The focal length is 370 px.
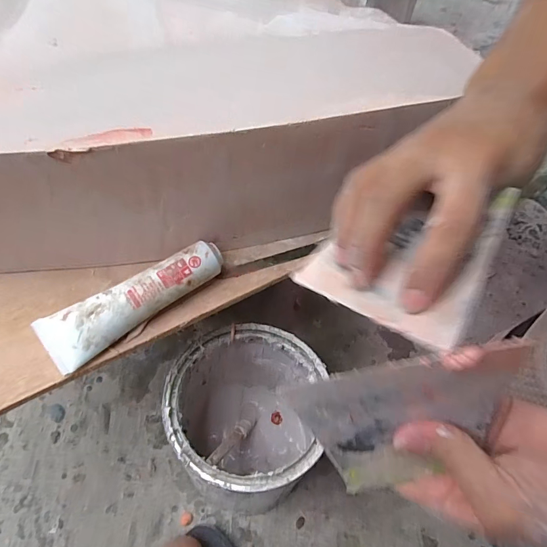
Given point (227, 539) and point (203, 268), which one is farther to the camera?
point (227, 539)

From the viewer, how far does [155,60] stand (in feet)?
1.05

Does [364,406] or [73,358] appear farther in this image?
[73,358]

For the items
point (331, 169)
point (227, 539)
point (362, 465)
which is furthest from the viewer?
point (227, 539)

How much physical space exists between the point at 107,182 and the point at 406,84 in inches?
10.17

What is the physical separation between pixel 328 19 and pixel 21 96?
28.0cm

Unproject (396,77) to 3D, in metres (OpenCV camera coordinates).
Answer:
(0.104, -0.166, 0.336)

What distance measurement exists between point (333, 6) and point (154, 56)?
513mm

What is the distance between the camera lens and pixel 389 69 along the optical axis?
342 mm

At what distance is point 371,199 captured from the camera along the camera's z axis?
0.20m

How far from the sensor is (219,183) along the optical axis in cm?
31.1

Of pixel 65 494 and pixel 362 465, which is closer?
pixel 362 465

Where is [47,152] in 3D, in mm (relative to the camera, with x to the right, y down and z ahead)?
(-155, -82, 252)

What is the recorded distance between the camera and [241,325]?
0.40 m

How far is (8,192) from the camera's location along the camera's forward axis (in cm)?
26.8

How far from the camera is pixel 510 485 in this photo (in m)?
0.18

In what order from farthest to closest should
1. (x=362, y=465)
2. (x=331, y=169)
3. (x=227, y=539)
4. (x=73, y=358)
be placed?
(x=227, y=539) > (x=331, y=169) > (x=73, y=358) > (x=362, y=465)

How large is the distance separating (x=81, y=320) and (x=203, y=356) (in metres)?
0.14

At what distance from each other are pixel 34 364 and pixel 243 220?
220 mm

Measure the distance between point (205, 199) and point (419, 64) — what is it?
228 millimetres

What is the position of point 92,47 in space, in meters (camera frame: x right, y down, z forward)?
(-0.156, -0.191, 0.324)

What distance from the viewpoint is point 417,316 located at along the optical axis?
0.654ft

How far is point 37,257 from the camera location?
0.33 m
